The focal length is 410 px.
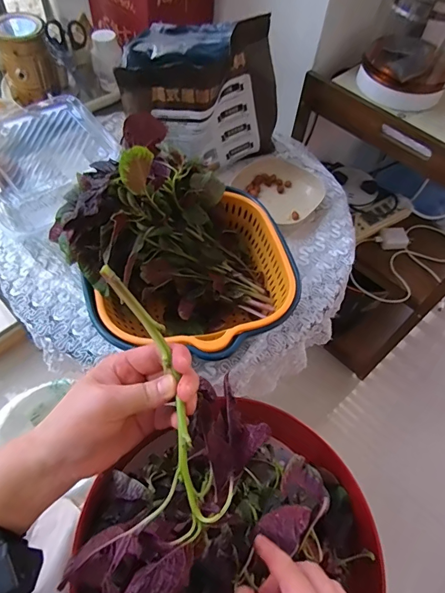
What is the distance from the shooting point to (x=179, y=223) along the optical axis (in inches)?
19.94

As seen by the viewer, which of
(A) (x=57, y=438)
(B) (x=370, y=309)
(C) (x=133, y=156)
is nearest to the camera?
(A) (x=57, y=438)

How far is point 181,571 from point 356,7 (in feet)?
2.545

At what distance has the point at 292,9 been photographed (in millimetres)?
761

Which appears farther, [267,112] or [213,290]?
[267,112]

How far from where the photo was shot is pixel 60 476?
0.303m

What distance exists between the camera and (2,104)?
720 millimetres

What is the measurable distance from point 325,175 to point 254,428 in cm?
55.7

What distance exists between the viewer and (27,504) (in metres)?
0.299

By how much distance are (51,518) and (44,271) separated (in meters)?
0.324

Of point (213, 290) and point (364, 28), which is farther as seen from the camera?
point (364, 28)

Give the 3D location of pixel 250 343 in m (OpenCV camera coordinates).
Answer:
(0.037, 0.062, 0.539)

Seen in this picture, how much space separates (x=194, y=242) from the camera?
1.686 feet

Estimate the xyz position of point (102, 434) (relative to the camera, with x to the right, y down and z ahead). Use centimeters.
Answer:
(-8.7, 10.0, 29.5)

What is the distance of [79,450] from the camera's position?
29.4 cm

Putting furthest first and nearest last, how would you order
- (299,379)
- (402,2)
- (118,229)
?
(299,379)
(402,2)
(118,229)

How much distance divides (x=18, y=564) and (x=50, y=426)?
91 mm

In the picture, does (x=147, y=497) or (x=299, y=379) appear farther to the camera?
(x=299, y=379)

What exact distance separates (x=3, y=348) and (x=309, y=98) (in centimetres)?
99.2

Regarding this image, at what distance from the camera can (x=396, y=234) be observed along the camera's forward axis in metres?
0.941

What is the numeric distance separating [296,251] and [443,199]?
668 mm

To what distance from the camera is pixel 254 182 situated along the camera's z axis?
2.378ft

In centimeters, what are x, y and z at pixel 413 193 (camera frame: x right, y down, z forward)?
(50.0, -27.1, 106.6)
